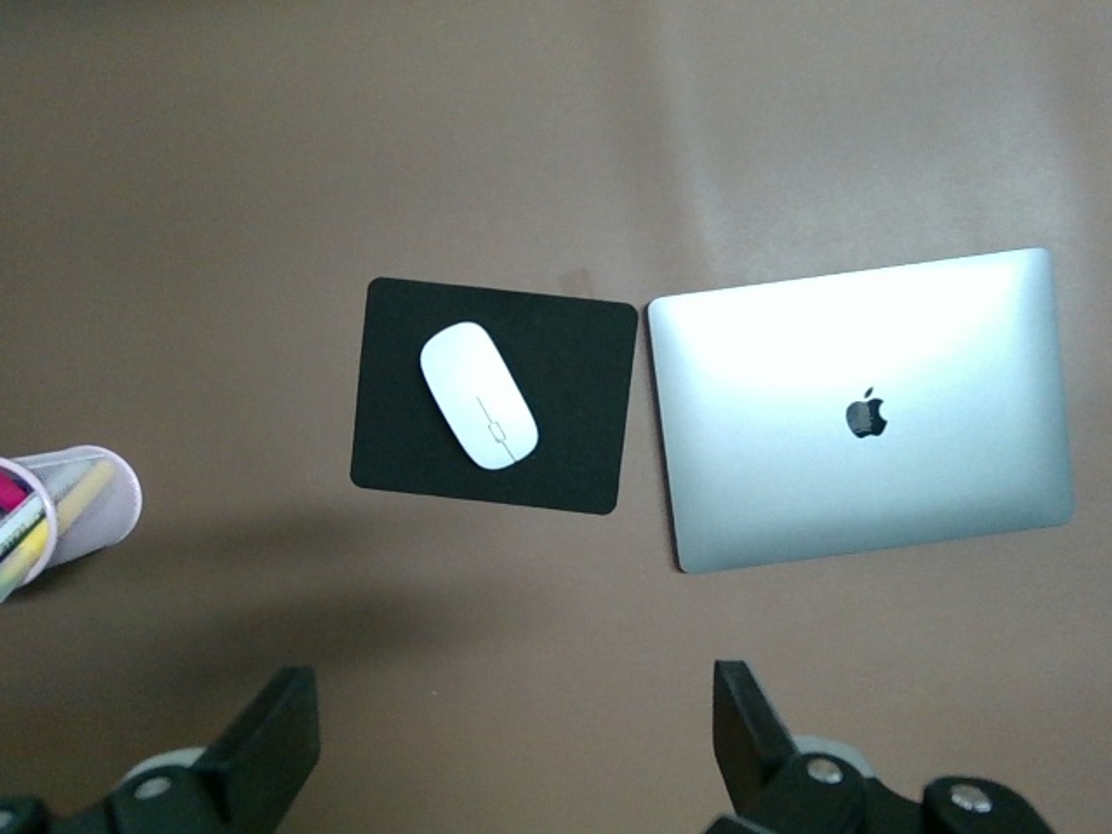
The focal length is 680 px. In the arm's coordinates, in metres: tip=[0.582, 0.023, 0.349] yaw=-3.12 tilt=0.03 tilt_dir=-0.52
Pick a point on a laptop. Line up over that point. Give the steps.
Laptop: at (874, 409)
Going straight down, the gripper lands at: (560, 471)
Error right in the picture ≈ 0.237 m
Error up in the picture ≈ 0.044 m
Picture right, in the arm's axes = (cos(yaw), sin(yaw)) = (cos(-3.12), sin(-3.12)) = (-1.000, -0.022)
Picture up, in the arm's axes = (-sin(yaw), cos(yaw)) = (0.022, -1.000)
Move = error right * picture right + error up * picture up = 0.237 * (-1.000, -0.022) + 0.044 * (0.022, -1.000) = (-0.236, -0.049) m
Goal = tip + move = (0.582, 0.023) + (-0.236, -0.049) = (0.346, -0.026) m
Length of the move = sqrt((-0.236)^2 + (-0.049)^2) = 0.241 m
Lined up already (within 0.02 m)? 0.241 >= 0.02, so no
